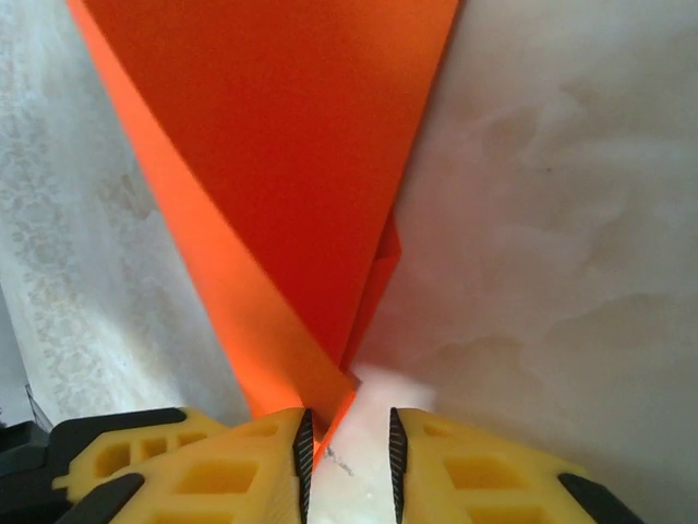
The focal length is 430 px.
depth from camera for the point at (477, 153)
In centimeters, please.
7.6 centimeters or so.
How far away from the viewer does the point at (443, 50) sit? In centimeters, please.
Roughly 7.6 centimeters from the viewpoint.
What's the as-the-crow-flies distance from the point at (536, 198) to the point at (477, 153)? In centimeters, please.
Roughly 1.3 centimeters.
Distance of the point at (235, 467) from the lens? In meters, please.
It's roughly 0.072 meters from the lens.
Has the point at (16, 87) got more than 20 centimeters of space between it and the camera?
Yes
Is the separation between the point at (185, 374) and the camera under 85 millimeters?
No
